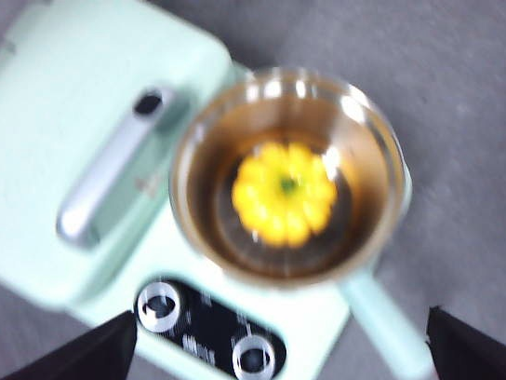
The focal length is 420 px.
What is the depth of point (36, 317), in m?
0.394
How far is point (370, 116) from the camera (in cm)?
27.4
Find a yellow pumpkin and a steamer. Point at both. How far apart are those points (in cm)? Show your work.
Yellow pumpkin: at (284, 191), depth ≈ 30.6 cm
Steamer: at (222, 228), depth ≈ 31.2 cm
Gap across the image ≈ 5.3 cm
Depth gap = 31.2 - 30.6 = 0.6 cm
Straight-line distance = √(gap across the image² + depth gap²) = √(5.3² + 0.6²) = 5.3 cm
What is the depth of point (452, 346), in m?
0.104
